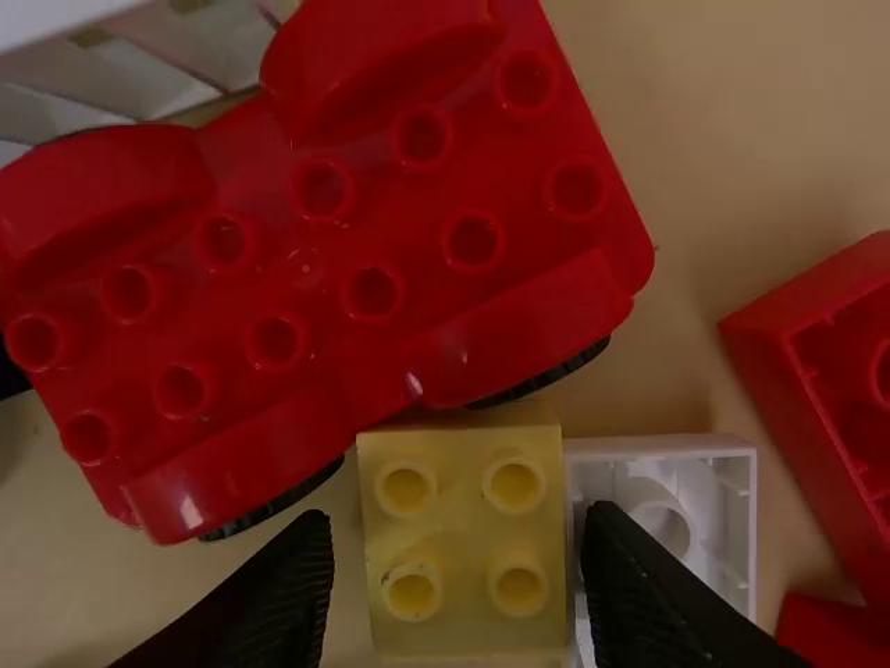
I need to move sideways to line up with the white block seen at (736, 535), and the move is 4.9 centimeters to the right.
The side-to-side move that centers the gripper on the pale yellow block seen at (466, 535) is 0.1 centimeters to the right.
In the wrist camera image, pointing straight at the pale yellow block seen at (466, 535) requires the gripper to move up.
